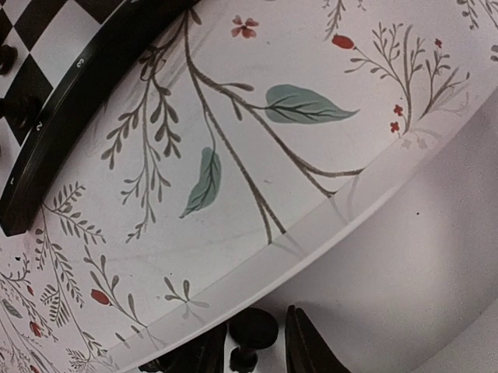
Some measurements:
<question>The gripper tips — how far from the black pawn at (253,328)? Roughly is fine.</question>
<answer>6 millimetres</answer>
